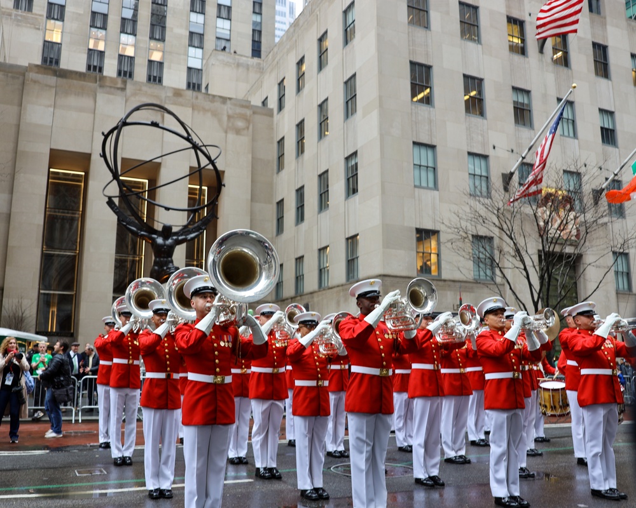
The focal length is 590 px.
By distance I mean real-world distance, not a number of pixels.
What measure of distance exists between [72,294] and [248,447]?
29.1 meters

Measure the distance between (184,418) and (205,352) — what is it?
2.48 ft

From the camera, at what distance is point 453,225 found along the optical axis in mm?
26672

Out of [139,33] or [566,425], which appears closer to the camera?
[566,425]

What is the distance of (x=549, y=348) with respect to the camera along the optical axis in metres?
8.59

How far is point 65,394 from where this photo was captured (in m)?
13.5

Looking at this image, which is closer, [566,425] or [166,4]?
[566,425]

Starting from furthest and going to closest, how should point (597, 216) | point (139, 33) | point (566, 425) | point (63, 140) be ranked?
point (139, 33) > point (63, 140) > point (597, 216) > point (566, 425)

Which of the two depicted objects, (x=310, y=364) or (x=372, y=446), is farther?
(x=310, y=364)

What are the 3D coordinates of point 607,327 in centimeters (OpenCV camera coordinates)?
(392, 99, 793)

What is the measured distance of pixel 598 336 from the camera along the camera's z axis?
802 centimetres

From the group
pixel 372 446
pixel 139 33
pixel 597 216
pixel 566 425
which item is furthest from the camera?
pixel 139 33

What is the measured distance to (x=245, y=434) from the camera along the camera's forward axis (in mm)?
10953

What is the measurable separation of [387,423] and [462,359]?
441 cm

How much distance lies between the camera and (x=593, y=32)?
32469mm

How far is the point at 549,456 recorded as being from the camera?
11.5 m

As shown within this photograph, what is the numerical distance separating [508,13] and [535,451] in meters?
25.5

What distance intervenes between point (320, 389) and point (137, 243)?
3343 cm

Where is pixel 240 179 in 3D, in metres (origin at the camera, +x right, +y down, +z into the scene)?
(-4.93, -4.73, 37.12)

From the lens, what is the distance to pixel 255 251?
6.31 m

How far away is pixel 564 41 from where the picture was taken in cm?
3152

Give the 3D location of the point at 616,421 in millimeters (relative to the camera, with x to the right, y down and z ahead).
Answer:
(4240, 2389, 8328)

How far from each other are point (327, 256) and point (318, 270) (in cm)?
121
